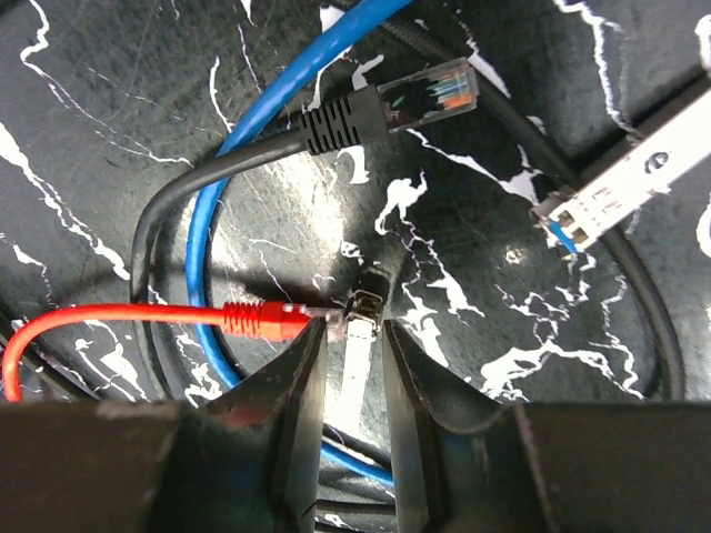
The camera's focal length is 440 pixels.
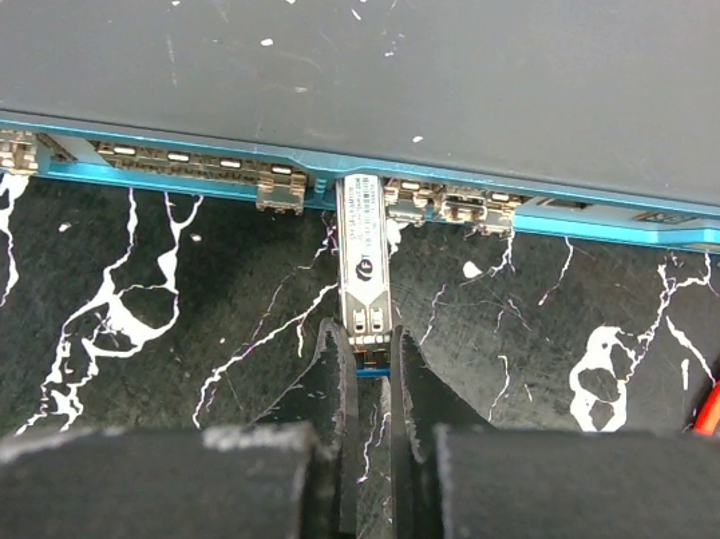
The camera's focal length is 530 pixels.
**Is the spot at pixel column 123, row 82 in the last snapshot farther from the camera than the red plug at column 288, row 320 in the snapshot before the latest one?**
no

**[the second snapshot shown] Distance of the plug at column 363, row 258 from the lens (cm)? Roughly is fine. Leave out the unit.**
14

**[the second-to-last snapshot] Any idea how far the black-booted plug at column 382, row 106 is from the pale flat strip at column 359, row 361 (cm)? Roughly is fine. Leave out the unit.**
10

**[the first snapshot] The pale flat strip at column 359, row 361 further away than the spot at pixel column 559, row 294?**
yes

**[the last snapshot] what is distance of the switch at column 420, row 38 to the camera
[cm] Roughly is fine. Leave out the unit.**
14

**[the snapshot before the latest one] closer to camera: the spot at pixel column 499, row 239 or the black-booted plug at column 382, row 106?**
black-booted plug at column 382, row 106

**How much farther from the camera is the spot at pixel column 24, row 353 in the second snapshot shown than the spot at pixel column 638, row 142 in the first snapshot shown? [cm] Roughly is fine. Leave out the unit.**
6

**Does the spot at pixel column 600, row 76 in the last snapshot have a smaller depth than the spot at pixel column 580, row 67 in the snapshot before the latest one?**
no

